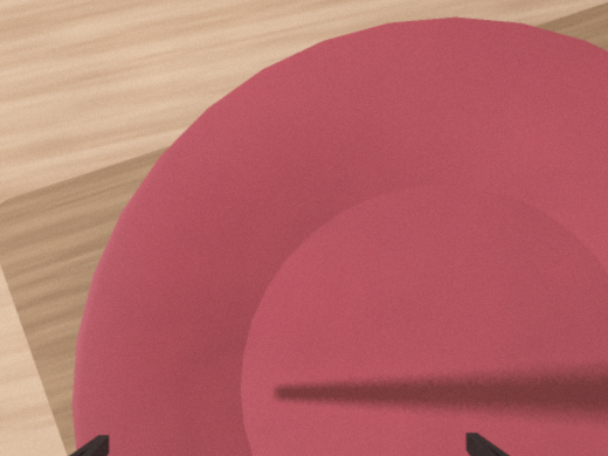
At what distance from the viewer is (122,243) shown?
0.157 meters

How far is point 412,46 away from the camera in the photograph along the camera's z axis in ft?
0.530

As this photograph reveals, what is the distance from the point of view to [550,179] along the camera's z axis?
0.568ft

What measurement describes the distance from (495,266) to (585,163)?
0.047m

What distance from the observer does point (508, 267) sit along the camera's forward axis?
176 mm

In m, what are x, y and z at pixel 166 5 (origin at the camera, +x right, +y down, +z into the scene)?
(-0.050, -0.081, 0.176)

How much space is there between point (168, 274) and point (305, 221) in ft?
0.166

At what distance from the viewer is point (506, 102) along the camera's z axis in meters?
0.167

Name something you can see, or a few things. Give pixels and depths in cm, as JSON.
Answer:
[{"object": "plate", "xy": [393, 285], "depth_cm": 17.5}]

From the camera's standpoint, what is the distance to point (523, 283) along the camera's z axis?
0.176 meters

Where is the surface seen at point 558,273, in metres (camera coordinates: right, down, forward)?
(0.093, 0.016, 0.177)

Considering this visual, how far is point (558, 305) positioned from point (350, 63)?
0.115 metres

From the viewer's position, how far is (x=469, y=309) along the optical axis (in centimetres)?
17.6

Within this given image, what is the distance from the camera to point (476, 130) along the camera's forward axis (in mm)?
169

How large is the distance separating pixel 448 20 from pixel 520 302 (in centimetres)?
10.2
